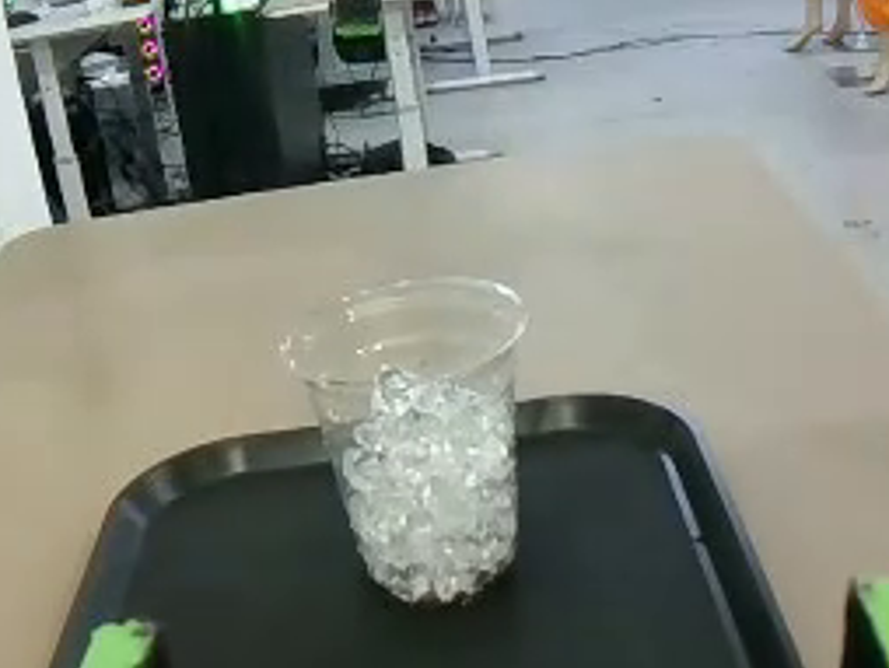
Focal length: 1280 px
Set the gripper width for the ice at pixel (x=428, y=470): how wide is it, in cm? 6
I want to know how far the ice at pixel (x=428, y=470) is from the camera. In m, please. 0.43
